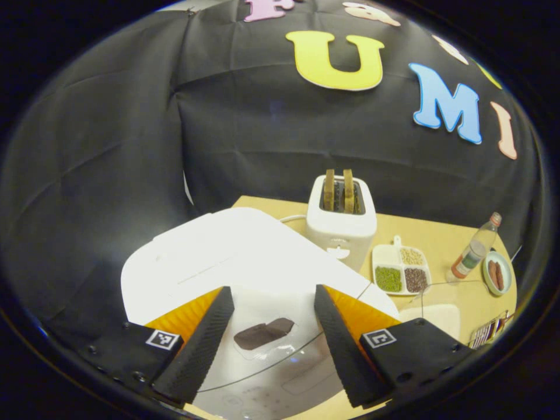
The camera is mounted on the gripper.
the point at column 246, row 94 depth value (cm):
55
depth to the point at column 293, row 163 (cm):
66
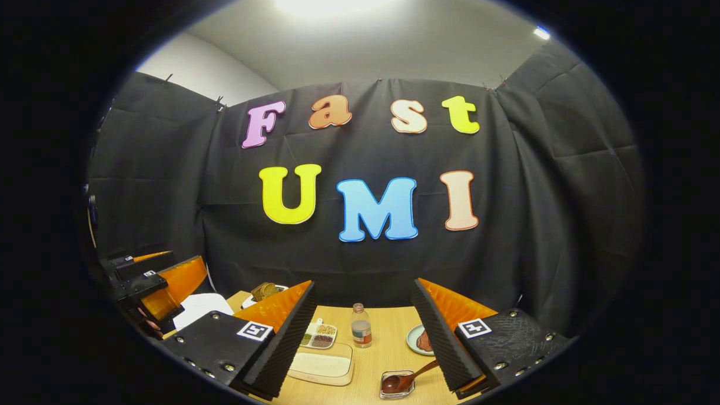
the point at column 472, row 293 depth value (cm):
73
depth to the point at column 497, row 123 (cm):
81
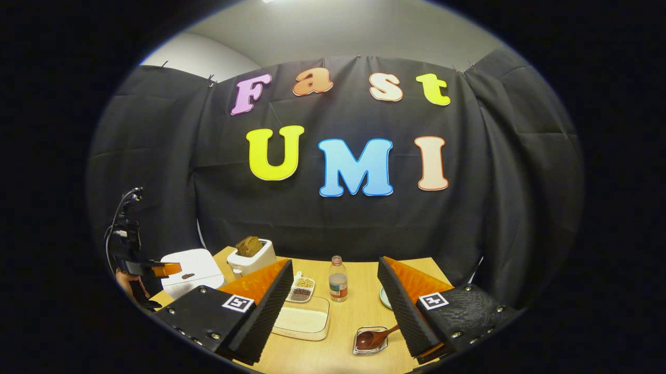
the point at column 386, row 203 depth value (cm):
76
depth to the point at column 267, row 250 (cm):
57
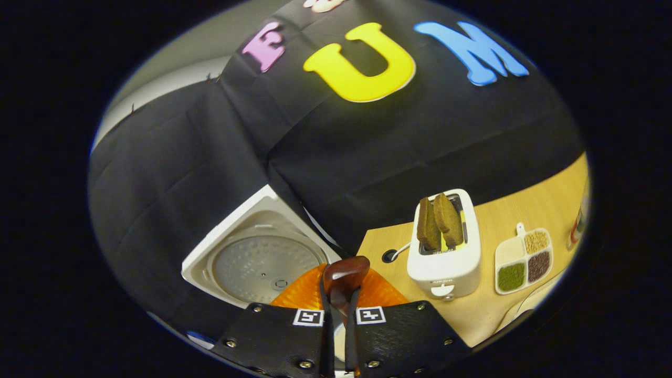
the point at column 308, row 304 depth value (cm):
7
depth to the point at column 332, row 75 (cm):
39
